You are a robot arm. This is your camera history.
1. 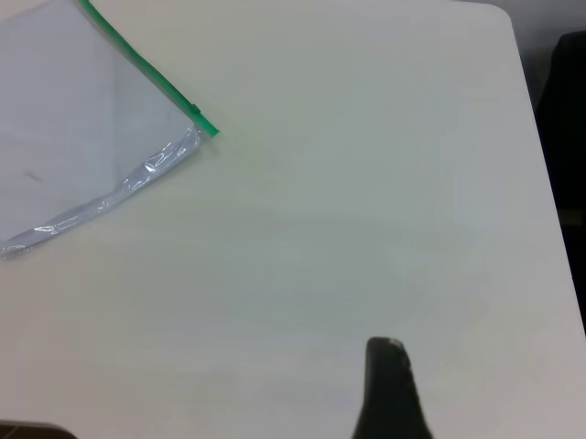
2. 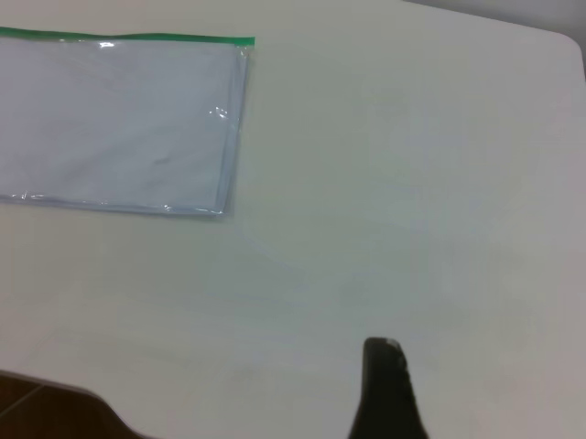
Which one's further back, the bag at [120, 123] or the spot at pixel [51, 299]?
The bag at [120, 123].
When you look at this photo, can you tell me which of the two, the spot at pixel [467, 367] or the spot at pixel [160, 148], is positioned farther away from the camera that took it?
The spot at pixel [160, 148].
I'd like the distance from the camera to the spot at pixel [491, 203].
55.6 centimetres.
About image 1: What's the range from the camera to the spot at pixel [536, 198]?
56.0 centimetres.
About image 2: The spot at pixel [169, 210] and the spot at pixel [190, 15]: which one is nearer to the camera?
The spot at pixel [169, 210].
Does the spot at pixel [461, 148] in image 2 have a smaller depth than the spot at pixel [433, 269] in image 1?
No.
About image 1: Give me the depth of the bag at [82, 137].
56.3 centimetres.
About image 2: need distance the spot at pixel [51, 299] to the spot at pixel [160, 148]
17.8 centimetres.
